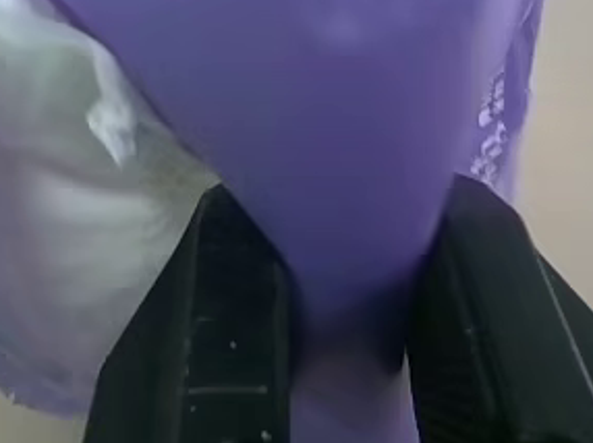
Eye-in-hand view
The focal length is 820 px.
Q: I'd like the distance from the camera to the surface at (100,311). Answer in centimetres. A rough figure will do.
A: 9 cm
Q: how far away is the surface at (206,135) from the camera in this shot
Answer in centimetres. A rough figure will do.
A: 7 cm
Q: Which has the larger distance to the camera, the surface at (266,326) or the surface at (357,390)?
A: the surface at (357,390)
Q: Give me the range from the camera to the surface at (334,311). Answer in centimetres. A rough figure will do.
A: 8 cm
